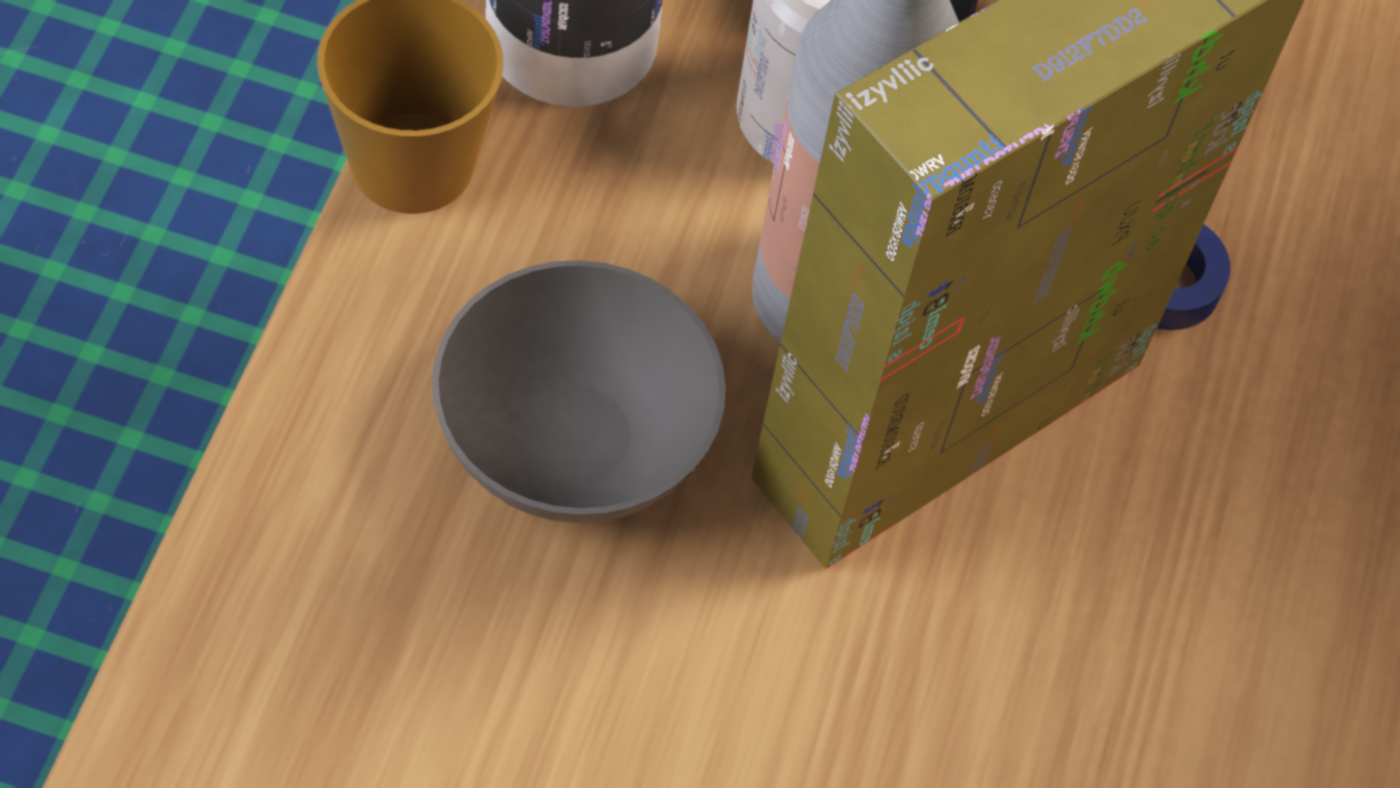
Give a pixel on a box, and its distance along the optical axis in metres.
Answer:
[997, 242], 1.025 metres

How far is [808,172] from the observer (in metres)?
1.15

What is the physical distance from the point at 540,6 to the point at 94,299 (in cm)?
84.0

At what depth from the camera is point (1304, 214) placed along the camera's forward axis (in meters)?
1.33

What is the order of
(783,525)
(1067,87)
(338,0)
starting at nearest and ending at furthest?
(1067,87) → (783,525) → (338,0)

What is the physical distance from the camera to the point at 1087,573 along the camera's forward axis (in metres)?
1.22

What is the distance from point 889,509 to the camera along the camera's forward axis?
3.938 feet

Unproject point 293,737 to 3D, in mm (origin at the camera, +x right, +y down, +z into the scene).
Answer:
(-177, 149, 1147)

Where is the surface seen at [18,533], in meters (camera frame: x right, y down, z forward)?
(-0.490, 0.100, 1.900)

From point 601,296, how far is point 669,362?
4.4cm

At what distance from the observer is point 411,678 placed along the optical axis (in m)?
1.17

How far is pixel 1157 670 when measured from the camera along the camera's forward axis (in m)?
1.20

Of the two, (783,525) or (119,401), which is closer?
(783,525)

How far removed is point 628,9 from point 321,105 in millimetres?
880

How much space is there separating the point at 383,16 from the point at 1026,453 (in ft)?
1.21

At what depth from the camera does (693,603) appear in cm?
119.6

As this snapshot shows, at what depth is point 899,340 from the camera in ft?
3.41

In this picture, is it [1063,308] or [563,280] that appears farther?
[563,280]
